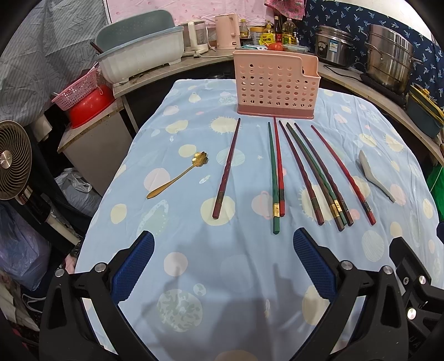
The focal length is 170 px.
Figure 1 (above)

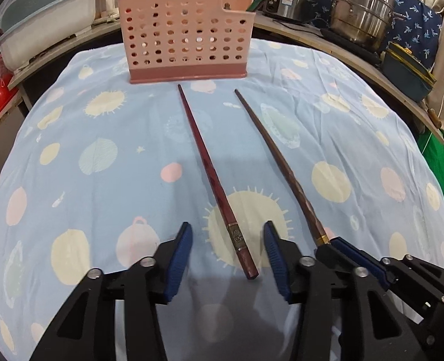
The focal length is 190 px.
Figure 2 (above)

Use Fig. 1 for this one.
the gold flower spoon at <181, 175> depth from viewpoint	26.8 cm
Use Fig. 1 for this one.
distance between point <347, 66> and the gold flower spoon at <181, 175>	115.3 cm
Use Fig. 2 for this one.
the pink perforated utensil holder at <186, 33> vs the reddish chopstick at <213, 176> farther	The pink perforated utensil holder
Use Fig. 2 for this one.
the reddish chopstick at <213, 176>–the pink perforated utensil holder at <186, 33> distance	19.5 cm
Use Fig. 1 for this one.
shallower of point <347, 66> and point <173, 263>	Point <173, 263>
